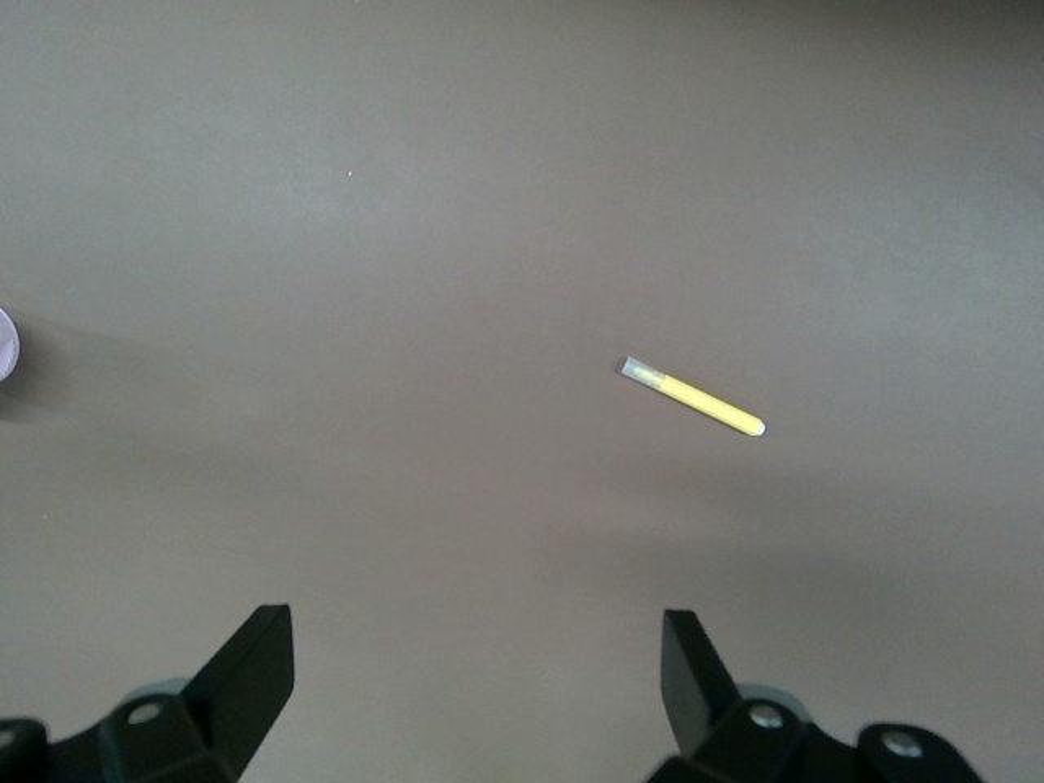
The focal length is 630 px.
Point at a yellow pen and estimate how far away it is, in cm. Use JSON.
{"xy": [637, 371], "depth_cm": 53.8}
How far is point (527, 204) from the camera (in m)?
0.526
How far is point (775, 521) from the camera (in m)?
0.560
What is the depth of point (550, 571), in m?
0.575
